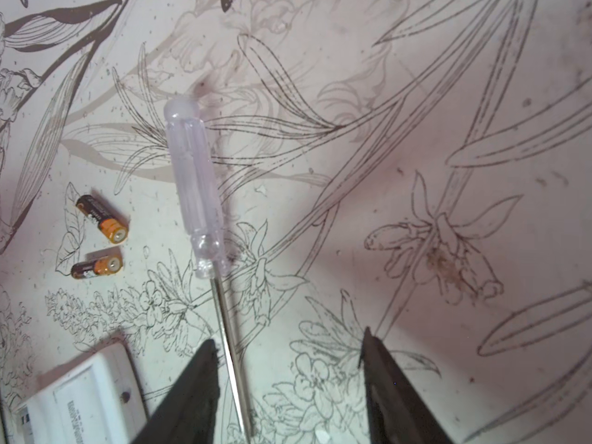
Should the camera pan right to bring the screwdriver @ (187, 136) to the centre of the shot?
no
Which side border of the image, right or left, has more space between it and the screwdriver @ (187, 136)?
right
